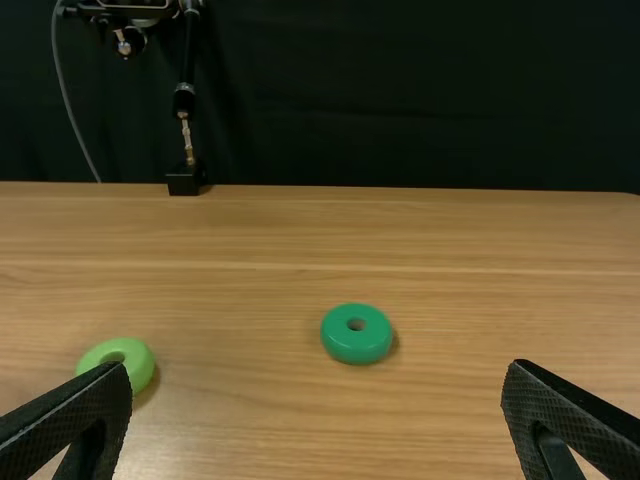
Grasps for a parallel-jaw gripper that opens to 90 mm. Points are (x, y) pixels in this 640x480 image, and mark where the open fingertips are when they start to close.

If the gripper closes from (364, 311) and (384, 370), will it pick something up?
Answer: Yes

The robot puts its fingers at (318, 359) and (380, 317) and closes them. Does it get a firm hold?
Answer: Yes

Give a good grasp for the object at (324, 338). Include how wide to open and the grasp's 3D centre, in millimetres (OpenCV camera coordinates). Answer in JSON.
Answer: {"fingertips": [[309, 335], [404, 344]], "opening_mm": 78, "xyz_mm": [35, 82, 322]}

